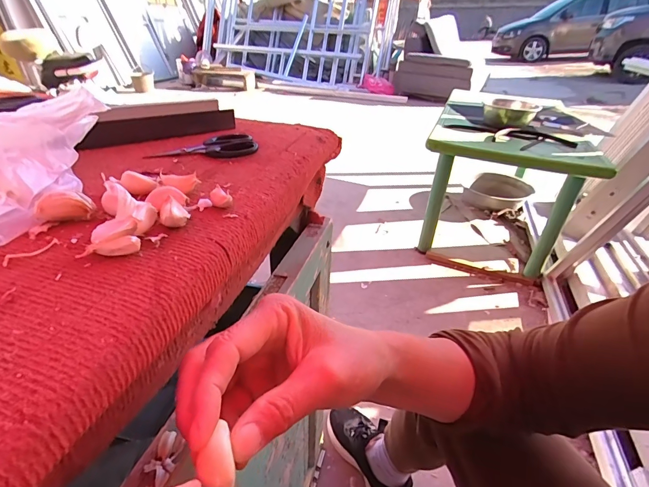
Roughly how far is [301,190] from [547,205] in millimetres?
2042

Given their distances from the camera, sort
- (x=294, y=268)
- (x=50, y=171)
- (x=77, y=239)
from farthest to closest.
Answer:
(x=294, y=268), (x=50, y=171), (x=77, y=239)

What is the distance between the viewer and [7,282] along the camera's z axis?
0.640 feet

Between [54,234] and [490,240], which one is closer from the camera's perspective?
[54,234]

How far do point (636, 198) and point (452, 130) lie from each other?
64.8 centimetres

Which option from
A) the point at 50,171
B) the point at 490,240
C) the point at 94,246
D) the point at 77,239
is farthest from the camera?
the point at 490,240

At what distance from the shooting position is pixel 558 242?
142.6 centimetres

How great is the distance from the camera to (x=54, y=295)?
189mm

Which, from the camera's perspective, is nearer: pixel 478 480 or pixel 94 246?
pixel 94 246

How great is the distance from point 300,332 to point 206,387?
0.063 m

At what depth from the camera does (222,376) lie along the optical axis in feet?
0.589

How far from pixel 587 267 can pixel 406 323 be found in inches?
27.86

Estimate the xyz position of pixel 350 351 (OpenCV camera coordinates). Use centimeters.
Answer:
(1.6, 6.7, 22.3)

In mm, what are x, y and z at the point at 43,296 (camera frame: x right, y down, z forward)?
(-145, 28, 187)

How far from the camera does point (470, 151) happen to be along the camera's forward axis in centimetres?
129.1

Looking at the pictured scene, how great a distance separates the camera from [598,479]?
388 mm

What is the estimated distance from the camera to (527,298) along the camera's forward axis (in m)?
1.350

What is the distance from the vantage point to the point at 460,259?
5.081 ft

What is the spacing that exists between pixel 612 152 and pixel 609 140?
0.227 ft

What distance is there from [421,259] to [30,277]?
147.2 cm

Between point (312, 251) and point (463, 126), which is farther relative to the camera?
point (463, 126)

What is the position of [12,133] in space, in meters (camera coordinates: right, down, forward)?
(-0.221, -0.078, 0.256)

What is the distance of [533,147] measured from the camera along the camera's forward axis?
123.4 cm
